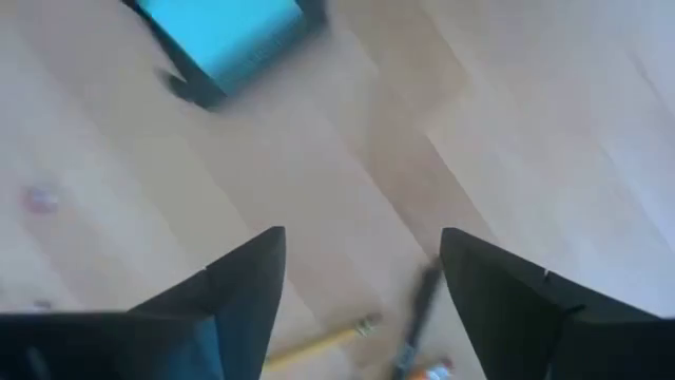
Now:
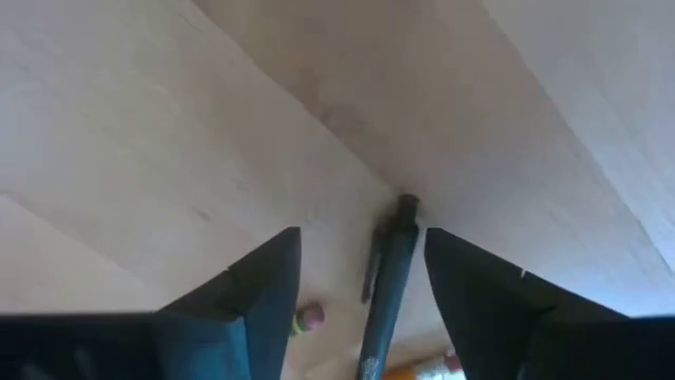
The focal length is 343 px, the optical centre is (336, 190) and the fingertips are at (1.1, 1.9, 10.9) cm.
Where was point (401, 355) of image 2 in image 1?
[420, 359]
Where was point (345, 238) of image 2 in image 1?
[402, 275]
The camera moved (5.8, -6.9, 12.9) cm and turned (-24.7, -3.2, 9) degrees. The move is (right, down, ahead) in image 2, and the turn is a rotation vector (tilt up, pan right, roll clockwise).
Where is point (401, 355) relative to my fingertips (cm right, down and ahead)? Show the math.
Match in image 1: (420, 359)
Lens distortion: small
With the camera's turn undone = (420, 359) rotated by (24.7, 3.2, -9) degrees = (444, 186)
Shift in y = 186 - 355 = -169 px
Pixels from centre = 186 - 190 = -4 px
Depth = (focal length * move down - pixels from centre * move ahead) / shift = (343 * (-6.9) - (-4) * 12.9) / (-169) = (-2366.7 - (-51.6)) / (-169) = -2315.1 / (-169) = 13.7 cm
Right of the camera = (x - centre x) * depth / focal length = (401 - 336) * 13.7 / 343 = 2.6 cm
Down from the camera = (y - centre y) * depth / focal length = (355 - 190) * 13.7 / 343 = 6.6 cm
From the fingertips = (right, down, depth) - fingertips = (2.6, 6.6, 13.7) - (1.1, 1.9, 10.9) = (1.5, 4.7, 2.8) cm
Between the fingers? no
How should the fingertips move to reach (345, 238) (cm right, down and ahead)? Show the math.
Match in image 1: (402, 275)
Lens distortion: small
With the camera's turn undone = (402, 275) rotated by (24.7, 3.2, -9) degrees = (423, 112)
Shift in y = 112 - 238 = -126 px
Pixels from centre = 112 - 190 = -78 px
Depth = (focal length * move down - pixels from centre * move ahead) / shift = (343 * (-6.9) - (-78) * 12.9) / (-126) = (-2366.7 - (-1006.2)) / (-126) = -1360.5 / (-126) = 10.8 cm
Right of the camera = (x - centre x) * depth / focal length = (345 - 336) * 10.8 / 343 = 0.3 cm
Down from the camera = (y - centre y) * depth / focal length = (238 - 190) * 10.8 / 343 = 1.5 cm
From the fingertips = (right, down, depth) - fingertips = (0.3, 1.5, 10.8) - (1.1, 1.9, 10.9) = (-0.8, -0.4, -0.1) cm
Between the fingers? yes
